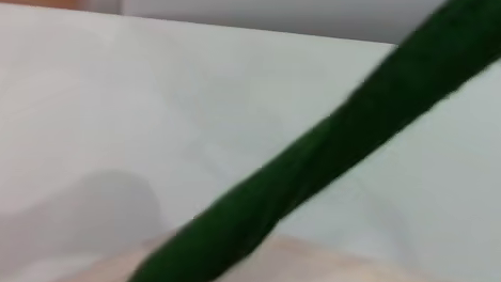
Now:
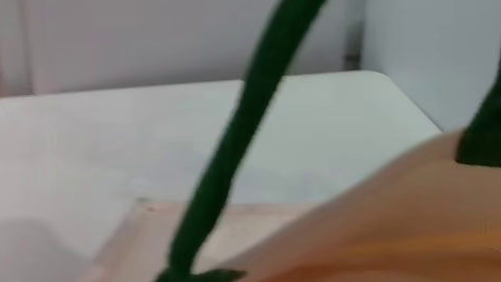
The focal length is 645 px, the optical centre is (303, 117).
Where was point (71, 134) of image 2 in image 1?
[153, 65]
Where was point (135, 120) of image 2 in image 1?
[221, 62]
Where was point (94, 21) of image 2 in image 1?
out of view
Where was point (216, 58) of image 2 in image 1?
[315, 8]
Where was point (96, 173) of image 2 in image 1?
[175, 116]
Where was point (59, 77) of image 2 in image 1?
out of view
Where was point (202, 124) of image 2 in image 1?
[292, 81]
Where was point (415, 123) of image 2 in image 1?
out of view
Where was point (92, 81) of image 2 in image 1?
[182, 10]
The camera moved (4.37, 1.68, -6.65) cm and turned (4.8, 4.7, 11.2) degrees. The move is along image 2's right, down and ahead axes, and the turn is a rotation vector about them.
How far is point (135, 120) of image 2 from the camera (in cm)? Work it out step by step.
In image 1: (221, 62)
Lens distortion: small
Without the rotation = (221, 62) rotated by (-4.8, -4.7, -11.2) degrees = (163, 138)
Disparity in x = 163 − 135 = 28 px
Pixels from centre = 163 − 303 = -140 px
Depth = (focal length × move right − pixels from centre × move ahead) / disparity = (645 × 4.37 − (-140) × (-6.65)) / 28 = (2818.65 − 931) / 28 = 1887.65 / 28 = 67.4 cm
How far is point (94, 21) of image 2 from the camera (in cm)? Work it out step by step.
In image 1: out of view, so can't triangulate
Depth ≈ 72.6 cm
